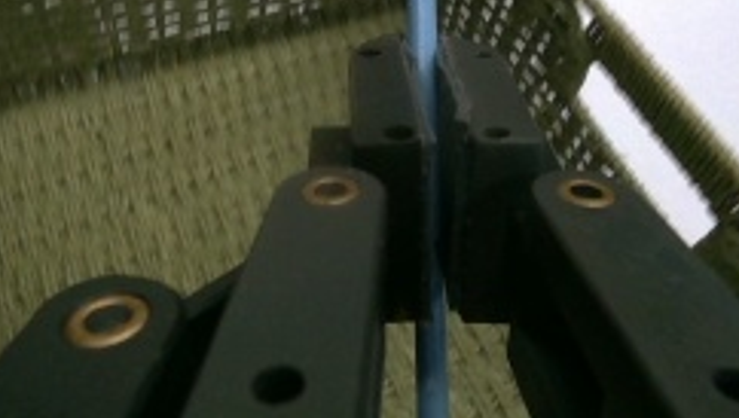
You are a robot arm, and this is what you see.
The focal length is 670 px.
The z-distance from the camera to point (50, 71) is 34 cm.
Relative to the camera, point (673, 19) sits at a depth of 43 cm.
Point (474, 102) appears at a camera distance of 9 cm.
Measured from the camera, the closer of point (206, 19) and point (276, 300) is point (276, 300).
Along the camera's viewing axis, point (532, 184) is 8 cm out.
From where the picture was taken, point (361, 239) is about 7 cm away.
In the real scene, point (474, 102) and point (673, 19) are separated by 40 cm, point to point.
